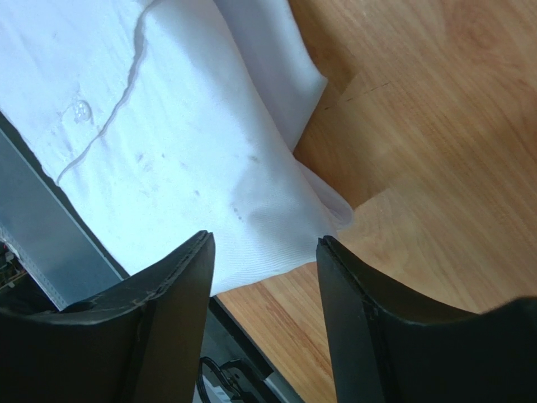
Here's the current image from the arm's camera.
- What's the straight-line gap from fingertip to the button (mm)?
- Distance is 135 mm.
